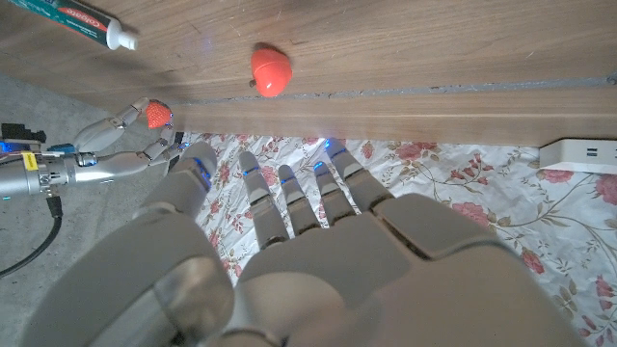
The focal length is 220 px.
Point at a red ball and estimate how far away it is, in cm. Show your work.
Position in the image: (272, 70)
Edge pixels: (252, 69), (291, 69)
Size in pixels = 291 - 252 = 39 px
Actual size ~ 5.5 cm
Distance = focal length * actual size / size in pixels = 220 * 5.5 / 39 = 31.0 cm
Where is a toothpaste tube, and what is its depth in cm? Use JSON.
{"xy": [73, 17], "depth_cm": 27.4}
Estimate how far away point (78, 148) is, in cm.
33.0
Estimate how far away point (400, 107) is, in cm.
40.6
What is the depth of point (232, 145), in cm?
84.5
